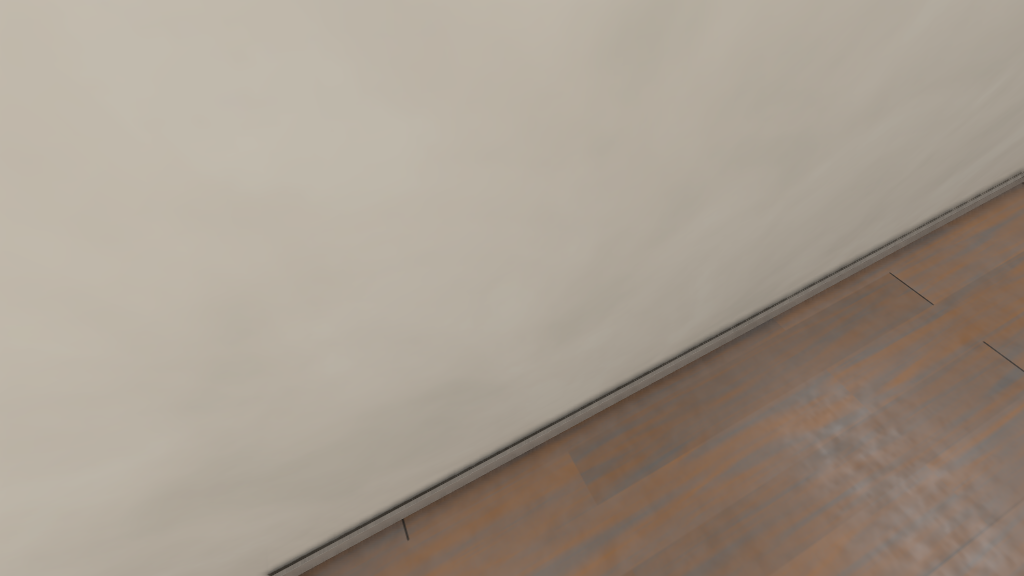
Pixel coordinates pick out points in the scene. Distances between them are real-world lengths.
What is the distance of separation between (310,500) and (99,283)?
1.831 ft

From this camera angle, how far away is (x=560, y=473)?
0.998 metres

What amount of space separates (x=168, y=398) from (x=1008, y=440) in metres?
1.677

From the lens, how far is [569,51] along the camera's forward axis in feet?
0.862

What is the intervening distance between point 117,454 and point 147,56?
0.373m

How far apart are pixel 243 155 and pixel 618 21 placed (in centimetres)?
25.1

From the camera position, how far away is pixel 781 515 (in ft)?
2.996

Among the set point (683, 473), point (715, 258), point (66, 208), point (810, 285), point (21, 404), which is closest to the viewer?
point (66, 208)

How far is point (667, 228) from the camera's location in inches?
20.08

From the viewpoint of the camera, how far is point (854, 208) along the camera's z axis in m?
0.812

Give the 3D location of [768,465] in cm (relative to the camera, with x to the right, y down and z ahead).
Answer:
(64.2, 44.4, 97.3)

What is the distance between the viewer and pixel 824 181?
631mm

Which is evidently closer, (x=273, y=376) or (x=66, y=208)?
(x=66, y=208)

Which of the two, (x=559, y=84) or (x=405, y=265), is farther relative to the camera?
(x=405, y=265)

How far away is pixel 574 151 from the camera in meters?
0.333

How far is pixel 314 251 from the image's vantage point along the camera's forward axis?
290 mm

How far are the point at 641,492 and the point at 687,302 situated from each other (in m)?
0.511

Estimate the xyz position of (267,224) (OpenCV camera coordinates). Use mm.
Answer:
(-162, -42, 257)

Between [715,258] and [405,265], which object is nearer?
[405,265]

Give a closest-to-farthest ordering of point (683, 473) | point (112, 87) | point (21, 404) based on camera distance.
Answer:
point (112, 87) < point (21, 404) < point (683, 473)

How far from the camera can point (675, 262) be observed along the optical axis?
603 millimetres

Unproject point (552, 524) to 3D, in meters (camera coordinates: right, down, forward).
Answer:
(0.097, 0.569, 0.936)

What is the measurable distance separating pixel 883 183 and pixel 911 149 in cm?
8.6
